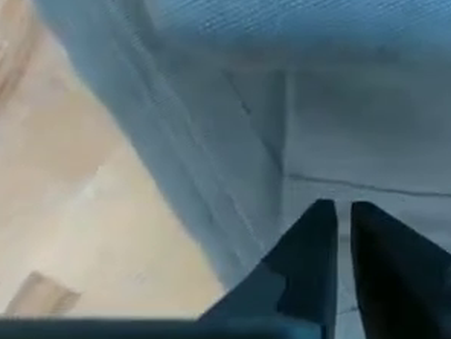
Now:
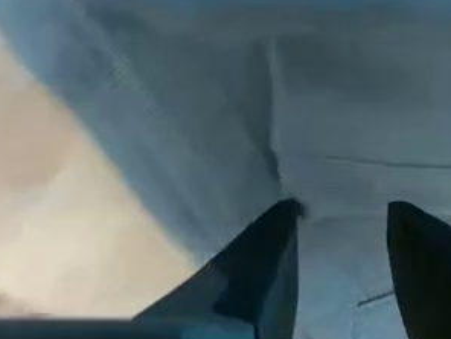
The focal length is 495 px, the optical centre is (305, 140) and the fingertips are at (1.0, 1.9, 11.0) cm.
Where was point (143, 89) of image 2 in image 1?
[182, 105]
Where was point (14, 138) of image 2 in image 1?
[66, 137]
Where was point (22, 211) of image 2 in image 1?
[65, 201]
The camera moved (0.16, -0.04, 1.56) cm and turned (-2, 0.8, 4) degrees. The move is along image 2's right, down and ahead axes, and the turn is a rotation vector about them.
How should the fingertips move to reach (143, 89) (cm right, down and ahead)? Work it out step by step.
In image 1: (182, 105)
Lens distortion: small
Corrected for the turn = (182, 105) rotated by (2, -0.8, -4) degrees = (172, 96)
Parallax in x = 172 - 143 = 29 px
Pixels from centre = 172 - 305 = -133 px
Depth = (focal length · move right - pixels from centre · move ahead) / parallax = (495 · 0.16 - (-133) · 1.56) / 29 = (79.2 - (-207.48)) / 29 = 286.68 / 29 = 9.9 cm
Right of the camera = (x - centre x) · depth / focal length = (143 - 305) · 9.9 / 495 = -3.2 cm
Down from the camera = (y - centre y) · depth / focal length = (89 - 140) · 9.9 / 495 = -1.0 cm
From the fingertips = (right, down, depth) - fingertips = (-3.2, -1.0, 9.9) - (1.0, 1.9, 11.0) = (-4.2, -2.9, -1.1) cm
Is that point where the fingertips would close? no
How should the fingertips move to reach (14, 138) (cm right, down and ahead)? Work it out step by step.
In image 1: (66, 137)
Lens distortion: small
Corrected for the turn = (66, 137) rotated by (2, -0.8, -4) degrees = (57, 137)
Parallax in x = 57 - 14 = 43 px
Pixels from centre = 57 - 305 = -248 px
Depth = (focal length · move right - pixels from centre · move ahead) / parallax = (495 · 0.16 - (-248) · 1.56) / 43 = (79.2 - (-386.88)) / 43 = 466.08 / 43 = 10.8 cm
Right of the camera = (x - centre x) · depth / focal length = (14 - 305) · 10.8 / 495 = -6.3 cm
Down from the camera = (y - centre y) · depth / focal length = (138 - 140) · 10.8 / 495 = 0.0 cm
From the fingertips = (right, down, depth) - fingertips = (-6.3, 0.0, 10.8) - (1.0, 1.9, 11.0) = (-7.3, -1.9, -0.2) cm
Is that point where the fingertips would close? no
